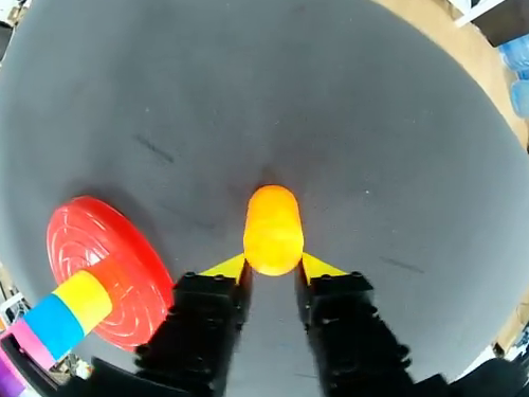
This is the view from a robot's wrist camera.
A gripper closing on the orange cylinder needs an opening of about 3.1 cm.
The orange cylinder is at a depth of 10.9 cm.
